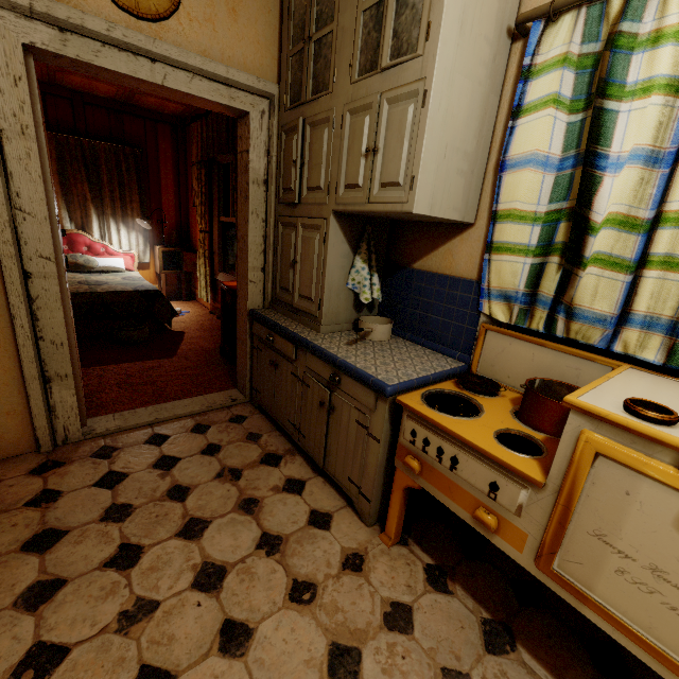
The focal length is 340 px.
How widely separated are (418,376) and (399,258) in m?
0.93

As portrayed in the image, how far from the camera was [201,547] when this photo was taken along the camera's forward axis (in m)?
1.56

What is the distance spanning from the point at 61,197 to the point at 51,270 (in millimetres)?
4175

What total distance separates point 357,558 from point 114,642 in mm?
957

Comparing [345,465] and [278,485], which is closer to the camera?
[345,465]

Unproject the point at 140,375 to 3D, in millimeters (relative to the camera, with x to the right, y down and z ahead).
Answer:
(-1841, 329, 3143)

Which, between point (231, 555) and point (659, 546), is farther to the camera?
point (231, 555)

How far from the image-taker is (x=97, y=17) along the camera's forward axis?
1645mm

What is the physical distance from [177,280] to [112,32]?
4803mm

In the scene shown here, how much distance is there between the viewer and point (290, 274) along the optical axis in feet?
7.77

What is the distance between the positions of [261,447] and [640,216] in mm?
2276

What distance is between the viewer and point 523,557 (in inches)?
44.4

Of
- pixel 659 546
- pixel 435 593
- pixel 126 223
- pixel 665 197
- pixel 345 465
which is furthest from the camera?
pixel 126 223

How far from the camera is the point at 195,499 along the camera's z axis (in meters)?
1.82

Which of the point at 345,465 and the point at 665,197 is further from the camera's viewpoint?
the point at 345,465

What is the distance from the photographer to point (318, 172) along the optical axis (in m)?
1.98

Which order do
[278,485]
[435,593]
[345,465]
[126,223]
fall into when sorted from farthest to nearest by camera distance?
[126,223], [278,485], [345,465], [435,593]

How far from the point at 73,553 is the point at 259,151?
2448 millimetres

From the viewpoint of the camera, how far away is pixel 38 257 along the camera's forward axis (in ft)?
5.92

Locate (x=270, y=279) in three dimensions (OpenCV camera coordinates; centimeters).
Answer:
(-53, -46, 261)

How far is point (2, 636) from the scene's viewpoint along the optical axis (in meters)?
1.17

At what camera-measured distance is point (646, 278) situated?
1225mm

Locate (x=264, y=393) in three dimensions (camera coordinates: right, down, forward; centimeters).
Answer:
(-57, 41, 258)
